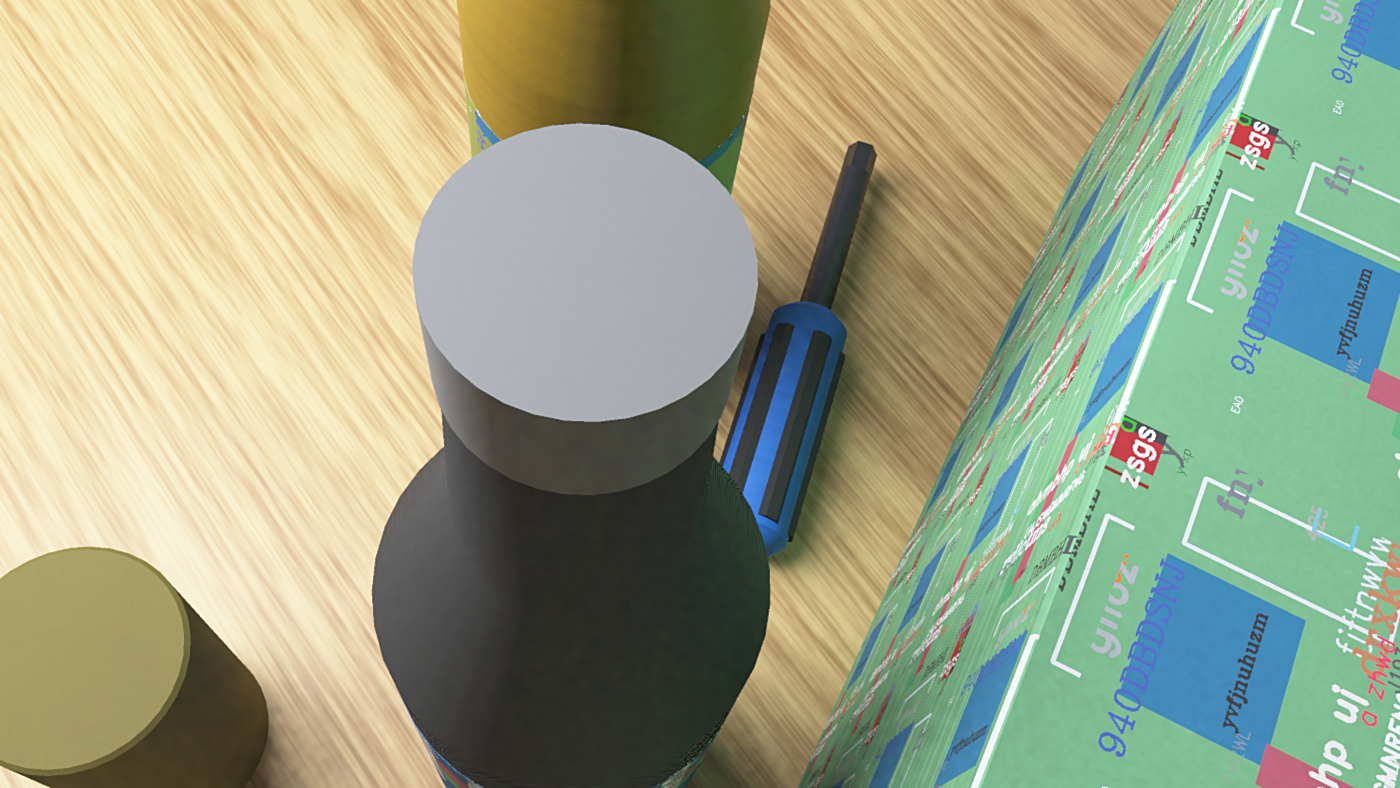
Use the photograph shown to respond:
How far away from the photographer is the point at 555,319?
0.111 meters

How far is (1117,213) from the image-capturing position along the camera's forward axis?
0.253 m

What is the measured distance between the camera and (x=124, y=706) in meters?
0.242

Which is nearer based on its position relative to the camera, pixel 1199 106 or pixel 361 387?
pixel 1199 106

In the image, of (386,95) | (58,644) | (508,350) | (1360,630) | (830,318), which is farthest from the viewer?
(386,95)

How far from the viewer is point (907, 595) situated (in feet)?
0.949

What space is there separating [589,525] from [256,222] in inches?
10.93

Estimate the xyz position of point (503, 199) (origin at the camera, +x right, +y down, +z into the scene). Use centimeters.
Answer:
(-1.7, -1.7, 11.6)

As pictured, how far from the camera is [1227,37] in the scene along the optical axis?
8.75 inches

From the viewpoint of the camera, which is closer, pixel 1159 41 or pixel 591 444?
pixel 591 444

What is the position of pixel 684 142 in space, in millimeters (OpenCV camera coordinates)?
(-3, -48, 251)

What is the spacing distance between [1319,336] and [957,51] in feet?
0.928

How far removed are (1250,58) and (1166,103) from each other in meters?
0.075

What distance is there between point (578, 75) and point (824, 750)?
6.46 inches

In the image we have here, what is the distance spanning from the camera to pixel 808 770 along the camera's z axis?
0.316m

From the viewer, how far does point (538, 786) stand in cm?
18.8

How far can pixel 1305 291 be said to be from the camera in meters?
0.169
